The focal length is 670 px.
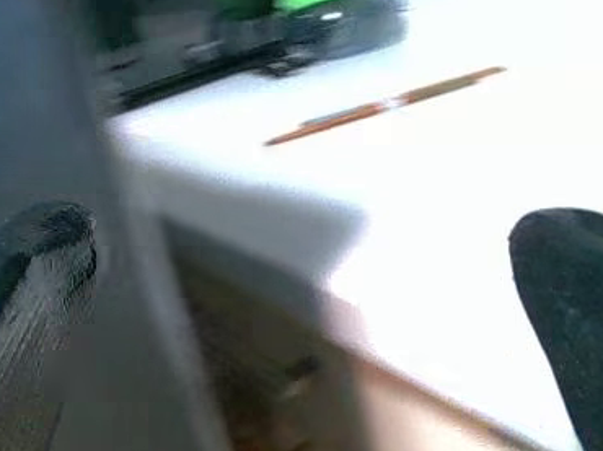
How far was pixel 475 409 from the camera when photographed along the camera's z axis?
287 mm

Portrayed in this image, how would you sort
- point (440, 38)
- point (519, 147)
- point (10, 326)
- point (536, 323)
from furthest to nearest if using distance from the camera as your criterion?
point (440, 38) → point (519, 147) → point (536, 323) → point (10, 326)

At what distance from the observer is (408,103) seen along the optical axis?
614 mm

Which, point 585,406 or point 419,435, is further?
point 419,435

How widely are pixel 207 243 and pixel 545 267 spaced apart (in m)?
0.358

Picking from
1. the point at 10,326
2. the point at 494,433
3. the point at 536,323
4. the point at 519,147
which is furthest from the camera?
the point at 519,147

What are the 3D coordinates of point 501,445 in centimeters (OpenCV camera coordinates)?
(8.0, 8.8, 28.3)

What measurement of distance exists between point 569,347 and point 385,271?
279mm

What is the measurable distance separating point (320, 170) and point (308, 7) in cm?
40.5

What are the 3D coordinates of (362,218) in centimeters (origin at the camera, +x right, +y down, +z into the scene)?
(3.8, -0.5, 42.7)

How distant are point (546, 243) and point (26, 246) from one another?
0.069 metres

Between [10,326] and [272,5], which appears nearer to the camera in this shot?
[10,326]

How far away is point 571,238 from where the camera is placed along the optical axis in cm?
9.1

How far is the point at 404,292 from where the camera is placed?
0.347 metres

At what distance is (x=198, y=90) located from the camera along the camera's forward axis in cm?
85.4

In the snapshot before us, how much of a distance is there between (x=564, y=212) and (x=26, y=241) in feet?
0.242

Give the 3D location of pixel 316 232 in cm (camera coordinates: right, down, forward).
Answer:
(0.9, 0.4, 42.2)

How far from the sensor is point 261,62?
2.868 ft

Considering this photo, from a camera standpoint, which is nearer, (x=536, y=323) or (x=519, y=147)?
(x=536, y=323)

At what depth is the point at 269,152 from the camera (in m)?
0.568

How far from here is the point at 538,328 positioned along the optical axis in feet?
0.331

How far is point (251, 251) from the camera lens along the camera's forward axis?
0.418 metres

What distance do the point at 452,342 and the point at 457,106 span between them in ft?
1.054
